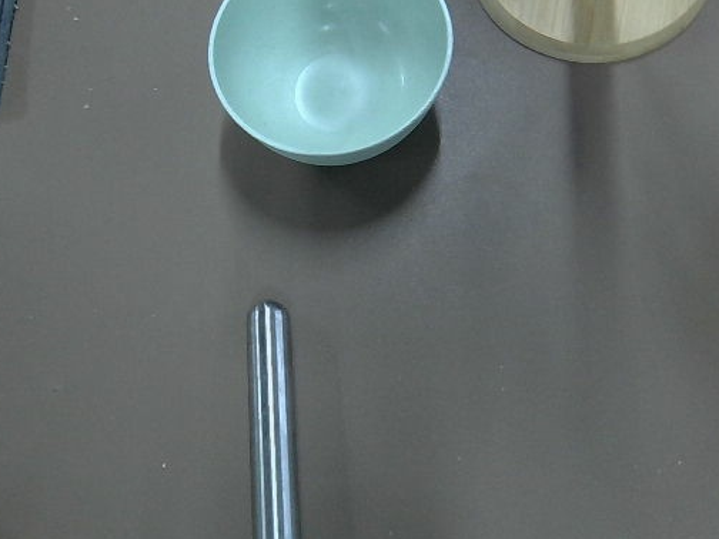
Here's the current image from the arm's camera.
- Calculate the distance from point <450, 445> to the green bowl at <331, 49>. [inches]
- 9.7 inches.
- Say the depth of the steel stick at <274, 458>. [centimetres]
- 34.3 centimetres.
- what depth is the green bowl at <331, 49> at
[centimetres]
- 41.0 centimetres.
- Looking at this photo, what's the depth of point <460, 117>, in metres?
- 0.403 metres.
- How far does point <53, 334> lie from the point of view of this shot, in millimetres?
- 389 millimetres.
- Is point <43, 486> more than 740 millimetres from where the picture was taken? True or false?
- False.
